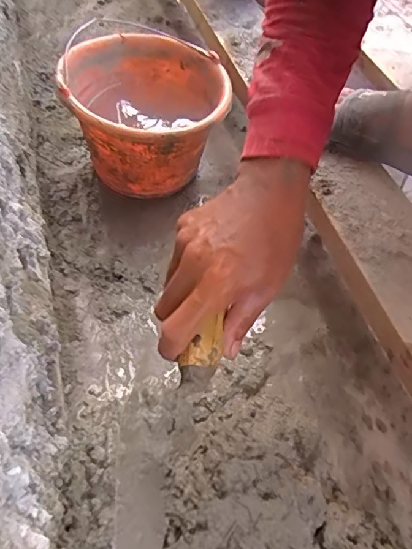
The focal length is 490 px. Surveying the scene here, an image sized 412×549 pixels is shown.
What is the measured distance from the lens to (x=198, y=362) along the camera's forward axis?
349 mm

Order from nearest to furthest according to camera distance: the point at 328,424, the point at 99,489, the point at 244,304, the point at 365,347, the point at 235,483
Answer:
the point at 244,304 < the point at 235,483 < the point at 99,489 < the point at 328,424 < the point at 365,347

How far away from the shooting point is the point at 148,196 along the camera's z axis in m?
0.737

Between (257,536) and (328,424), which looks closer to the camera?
(257,536)

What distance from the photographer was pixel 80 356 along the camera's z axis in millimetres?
567

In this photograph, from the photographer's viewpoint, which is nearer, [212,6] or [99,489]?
[99,489]

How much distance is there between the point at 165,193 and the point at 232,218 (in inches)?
15.67

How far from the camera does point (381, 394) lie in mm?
583

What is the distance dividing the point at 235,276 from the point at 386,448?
0.329m

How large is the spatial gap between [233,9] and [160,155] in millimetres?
333

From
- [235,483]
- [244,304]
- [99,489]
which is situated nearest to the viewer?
[244,304]

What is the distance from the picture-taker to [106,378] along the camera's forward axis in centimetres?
55.9

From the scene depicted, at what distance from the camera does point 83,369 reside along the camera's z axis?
0.559m

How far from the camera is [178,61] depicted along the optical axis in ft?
2.417

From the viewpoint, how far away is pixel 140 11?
108.6 centimetres

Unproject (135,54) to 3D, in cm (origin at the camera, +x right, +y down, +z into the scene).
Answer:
(-10.8, -33.7, 73.3)

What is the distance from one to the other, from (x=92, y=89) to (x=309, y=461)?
58.1 cm

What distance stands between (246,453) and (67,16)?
100.0 centimetres

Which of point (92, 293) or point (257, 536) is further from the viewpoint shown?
point (92, 293)

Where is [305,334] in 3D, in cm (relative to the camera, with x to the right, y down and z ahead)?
(12.7, 7.6, 61.8)

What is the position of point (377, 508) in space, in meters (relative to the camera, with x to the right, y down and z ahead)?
(0.174, 0.236, 0.498)

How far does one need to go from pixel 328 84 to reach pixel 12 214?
28.8cm

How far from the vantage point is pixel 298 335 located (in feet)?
2.021
